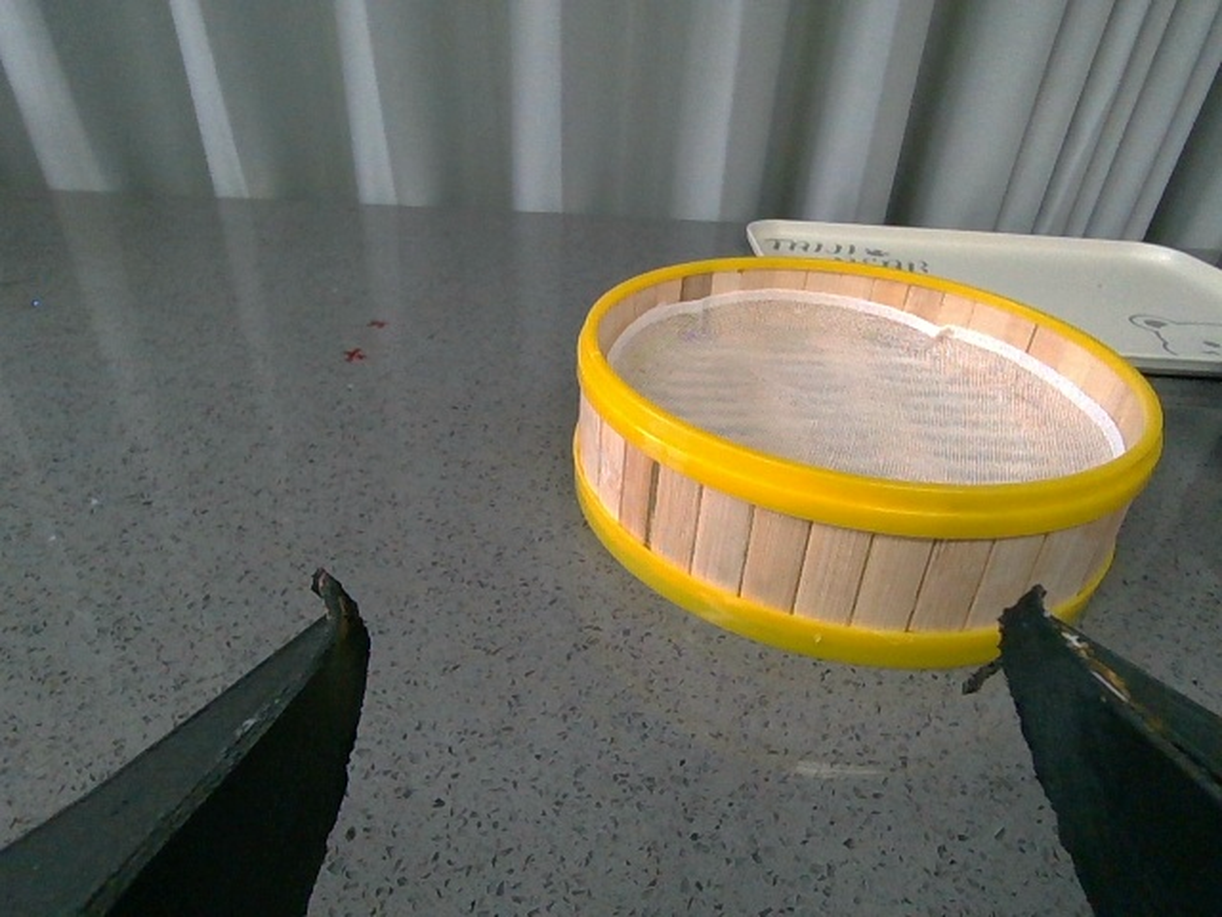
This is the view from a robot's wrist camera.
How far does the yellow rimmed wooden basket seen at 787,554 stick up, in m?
0.065
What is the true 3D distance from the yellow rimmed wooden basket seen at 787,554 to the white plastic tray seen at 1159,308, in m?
0.532
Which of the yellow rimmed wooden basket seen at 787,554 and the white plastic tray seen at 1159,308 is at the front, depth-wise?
yellow rimmed wooden basket
